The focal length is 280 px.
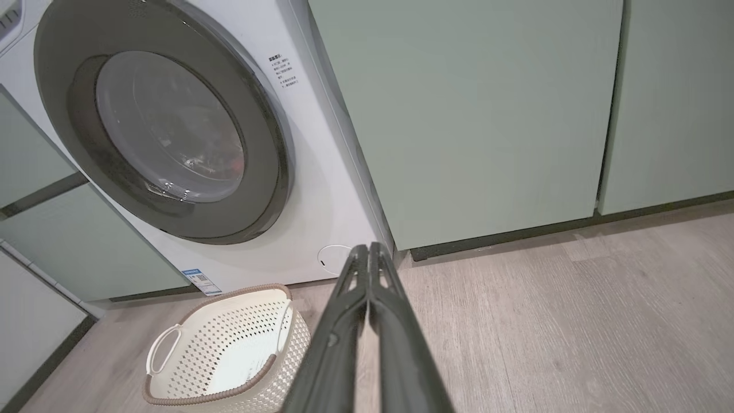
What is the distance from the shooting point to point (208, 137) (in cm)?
56.1

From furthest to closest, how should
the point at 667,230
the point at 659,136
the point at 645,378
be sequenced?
the point at 667,230 > the point at 659,136 > the point at 645,378

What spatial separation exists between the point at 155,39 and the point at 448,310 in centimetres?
71.3

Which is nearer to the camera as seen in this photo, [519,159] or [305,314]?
[519,159]

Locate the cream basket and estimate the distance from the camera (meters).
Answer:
(229,345), 0.682 meters

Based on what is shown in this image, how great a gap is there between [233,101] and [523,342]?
0.65 meters

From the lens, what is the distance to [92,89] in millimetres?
487

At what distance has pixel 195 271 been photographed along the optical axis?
79.4cm

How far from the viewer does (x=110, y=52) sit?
0.43 metres

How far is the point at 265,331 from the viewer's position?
0.67m

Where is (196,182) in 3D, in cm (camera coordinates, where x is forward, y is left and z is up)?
(64.5, 39.9, 5.8)

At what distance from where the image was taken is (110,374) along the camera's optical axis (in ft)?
2.58

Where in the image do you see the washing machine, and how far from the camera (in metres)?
(321,189), 0.574 metres

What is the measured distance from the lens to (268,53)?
16.78 inches

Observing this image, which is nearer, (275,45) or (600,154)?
(275,45)

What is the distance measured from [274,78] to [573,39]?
45.5cm

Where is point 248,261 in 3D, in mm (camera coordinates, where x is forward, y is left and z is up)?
(743, 319, -146)

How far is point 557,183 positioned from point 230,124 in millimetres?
635

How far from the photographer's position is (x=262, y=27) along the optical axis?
40.6cm
